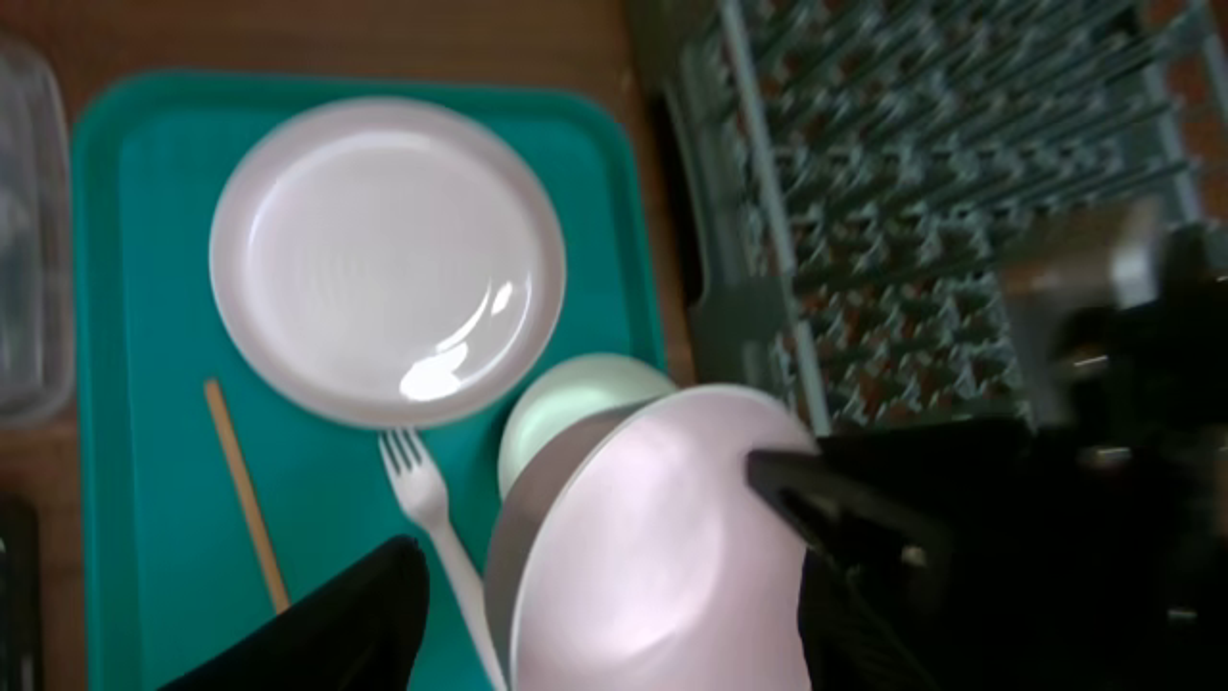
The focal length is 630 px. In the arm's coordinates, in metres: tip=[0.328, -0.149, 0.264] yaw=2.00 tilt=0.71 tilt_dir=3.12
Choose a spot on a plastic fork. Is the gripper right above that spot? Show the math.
Plastic fork: at (432, 507)
Going straight down, the gripper lands at: (440, 481)
Gap right in the picture ≈ -0.004 m
Gap up in the picture ≈ -0.014 m
Picture right, in the arm's axes = (cos(yaw), sin(yaw)) = (cos(2.00), sin(2.00)) = (-0.416, 0.909)
Picture up, in the arm's axes = (-sin(yaw), cos(yaw)) = (-0.909, -0.416)
Move = gap right × picture right + gap up × picture up = -0.004 × (-0.416, 0.909) + (-0.014) × (-0.909, -0.416) = (0.014, 0.002) m
Target = tip + move = (0.328, -0.149) + (0.014, 0.002) = (0.342, -0.147) m
Length of the move = √(0.014² + 0.002²) = 0.014 m
Lined up (within 0.02 m)? 0.014 < 0.02, so yes
